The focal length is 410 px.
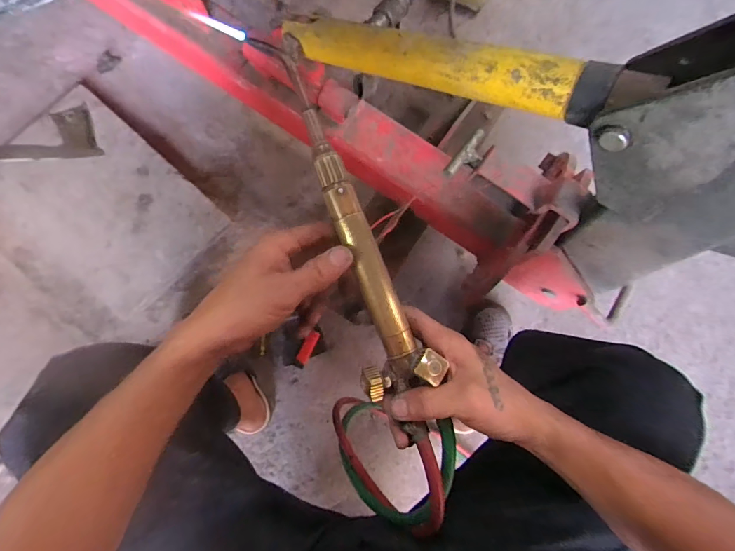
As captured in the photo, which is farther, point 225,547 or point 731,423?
point 731,423

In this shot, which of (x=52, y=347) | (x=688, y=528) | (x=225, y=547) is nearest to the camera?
(x=688, y=528)

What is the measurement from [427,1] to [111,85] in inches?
27.89

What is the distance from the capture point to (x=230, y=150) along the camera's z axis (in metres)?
0.87

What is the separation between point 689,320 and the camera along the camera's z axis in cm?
94.0

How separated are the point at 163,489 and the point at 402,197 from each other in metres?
0.54

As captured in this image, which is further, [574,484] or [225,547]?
[225,547]

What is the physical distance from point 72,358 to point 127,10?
2.137ft

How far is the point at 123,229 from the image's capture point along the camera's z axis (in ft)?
2.62

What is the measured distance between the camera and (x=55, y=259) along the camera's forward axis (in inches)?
31.37

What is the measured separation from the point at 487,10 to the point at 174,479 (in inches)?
43.59

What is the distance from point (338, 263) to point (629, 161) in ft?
0.98

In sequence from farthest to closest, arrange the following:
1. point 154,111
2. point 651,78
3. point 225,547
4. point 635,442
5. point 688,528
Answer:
point 154,111
point 635,442
point 225,547
point 651,78
point 688,528

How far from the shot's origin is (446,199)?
68.6 centimetres

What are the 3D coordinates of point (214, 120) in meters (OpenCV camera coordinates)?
(-0.325, -0.328, 0.866)

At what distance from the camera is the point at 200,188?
32.90 inches

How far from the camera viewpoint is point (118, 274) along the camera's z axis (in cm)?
77.8

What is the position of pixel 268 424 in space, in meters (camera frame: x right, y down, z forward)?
(-0.195, 0.293, 0.801)

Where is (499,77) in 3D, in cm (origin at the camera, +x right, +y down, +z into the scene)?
(13.6, -20.5, 42.1)

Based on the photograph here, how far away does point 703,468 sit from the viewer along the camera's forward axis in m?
0.90

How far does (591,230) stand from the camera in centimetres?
52.4

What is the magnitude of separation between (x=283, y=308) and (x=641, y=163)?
35.5 centimetres

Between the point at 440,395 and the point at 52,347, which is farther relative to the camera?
the point at 52,347
